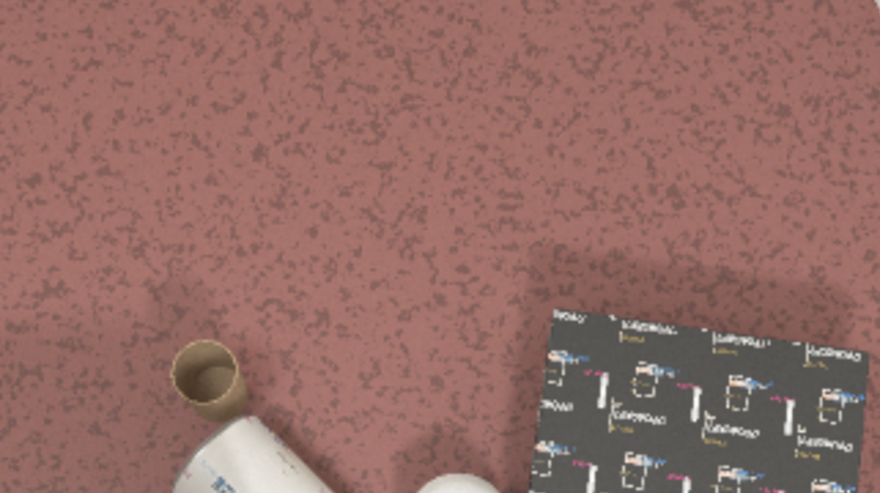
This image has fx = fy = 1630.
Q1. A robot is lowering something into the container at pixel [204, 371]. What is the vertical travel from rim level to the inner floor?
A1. 2.4 inches

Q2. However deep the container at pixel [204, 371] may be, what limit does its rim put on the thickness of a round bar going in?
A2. 1.6 inches

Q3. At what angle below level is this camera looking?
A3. 72 deg

